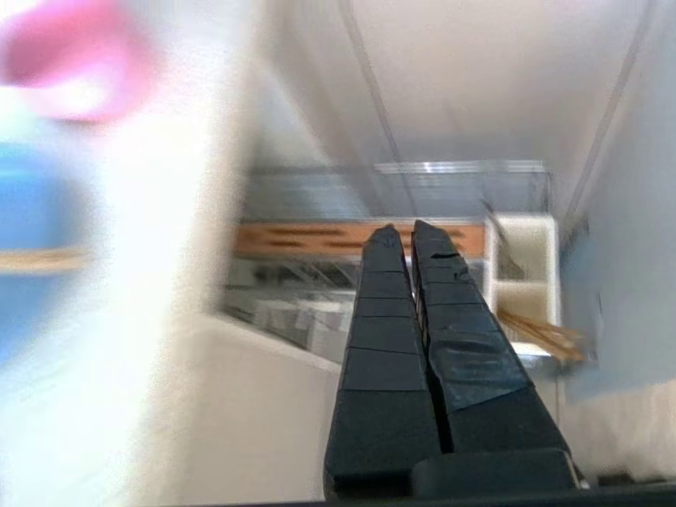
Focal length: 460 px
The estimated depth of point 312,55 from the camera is 57.1cm.
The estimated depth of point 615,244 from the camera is 56.6cm.
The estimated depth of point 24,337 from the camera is 36.4cm.
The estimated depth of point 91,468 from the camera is 30.9cm.
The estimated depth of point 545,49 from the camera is 51.3cm.
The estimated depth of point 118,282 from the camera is 36.4cm.
